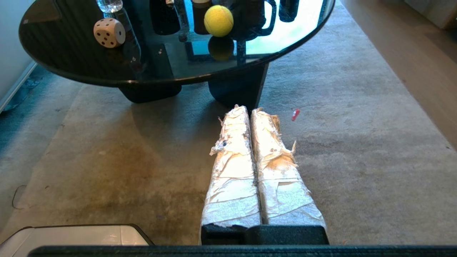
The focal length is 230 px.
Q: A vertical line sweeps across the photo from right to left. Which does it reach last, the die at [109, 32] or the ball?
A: the die
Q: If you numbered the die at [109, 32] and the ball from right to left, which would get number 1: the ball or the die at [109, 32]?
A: the ball
